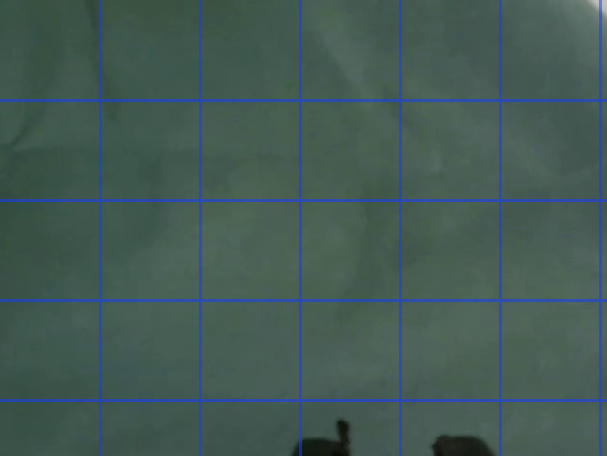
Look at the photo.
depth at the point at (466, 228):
23.4 cm
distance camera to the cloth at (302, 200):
24.1 cm
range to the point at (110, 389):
25.2 cm
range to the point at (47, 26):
25.1 cm
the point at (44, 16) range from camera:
25.1 cm
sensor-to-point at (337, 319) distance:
24.0 cm
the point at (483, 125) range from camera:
23.2 cm
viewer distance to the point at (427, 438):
23.7 cm
